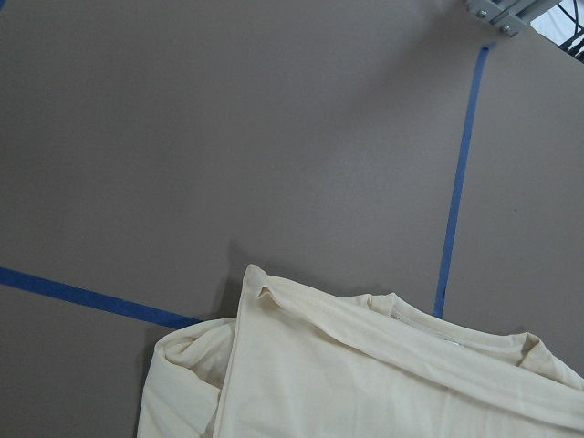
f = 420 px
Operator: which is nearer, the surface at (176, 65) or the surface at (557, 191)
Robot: The surface at (176, 65).
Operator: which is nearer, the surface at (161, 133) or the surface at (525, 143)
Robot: The surface at (161, 133).
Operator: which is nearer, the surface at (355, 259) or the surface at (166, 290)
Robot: The surface at (166, 290).
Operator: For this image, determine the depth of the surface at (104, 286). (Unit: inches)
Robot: 11.2 inches.
